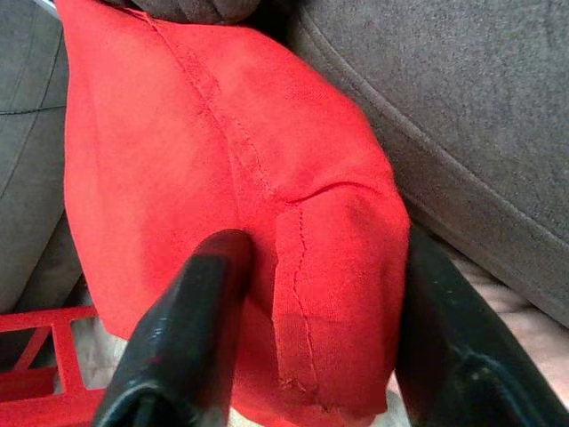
[request] How far back from the lens is the spot at (418,321), in cm?
[reply] 6.3
[request] Between the spot at (355,137) and the spot at (463,68), what's the distance, in cm?
[reply] 4.9
[request] Which of these is closer to the viewer: the spot at (186,17) or the spot at (222,407)?
[reply] spot at (222,407)
[request] How far back from the lens is the spot at (463,68), in cm?
[reply] 11.3
